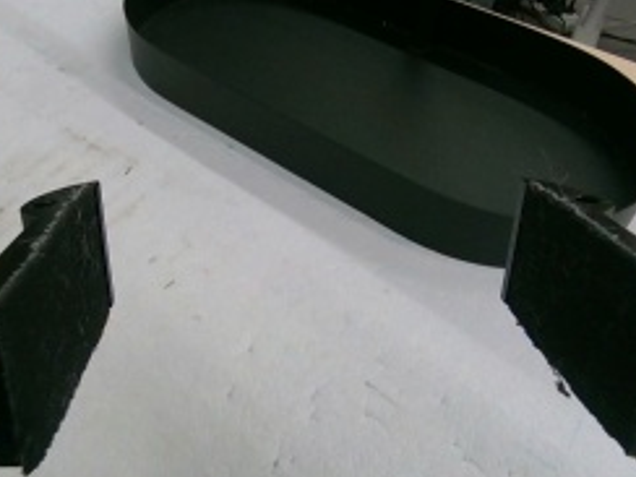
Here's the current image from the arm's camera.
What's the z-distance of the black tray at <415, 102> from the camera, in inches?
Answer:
I'd say 12.6 in.
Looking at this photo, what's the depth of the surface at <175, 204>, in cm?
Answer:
Its depth is about 24.7 cm.
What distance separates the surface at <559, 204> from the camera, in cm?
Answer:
Estimated at 9.8 cm.
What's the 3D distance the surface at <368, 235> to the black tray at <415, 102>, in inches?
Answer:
Roughly 4.2 in in a straight line.
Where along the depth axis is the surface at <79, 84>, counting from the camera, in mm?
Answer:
About 300 mm.
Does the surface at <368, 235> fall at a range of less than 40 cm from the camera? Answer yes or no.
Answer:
yes
